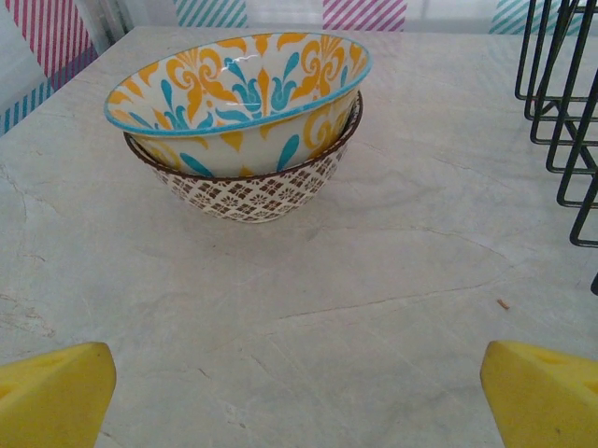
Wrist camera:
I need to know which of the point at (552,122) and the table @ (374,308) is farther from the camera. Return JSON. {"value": "point at (552,122)"}
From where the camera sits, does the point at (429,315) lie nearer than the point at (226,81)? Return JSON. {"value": true}
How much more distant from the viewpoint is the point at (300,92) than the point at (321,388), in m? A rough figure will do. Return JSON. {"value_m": 0.06}
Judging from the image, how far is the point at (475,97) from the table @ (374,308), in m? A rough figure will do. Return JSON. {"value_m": 0.21}
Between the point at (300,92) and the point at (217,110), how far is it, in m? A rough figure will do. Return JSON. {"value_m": 0.05}
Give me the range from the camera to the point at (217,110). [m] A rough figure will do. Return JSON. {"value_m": 0.22}
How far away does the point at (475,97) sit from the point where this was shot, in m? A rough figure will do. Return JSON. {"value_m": 0.29}
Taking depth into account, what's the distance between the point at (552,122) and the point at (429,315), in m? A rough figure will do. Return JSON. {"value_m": 0.19}
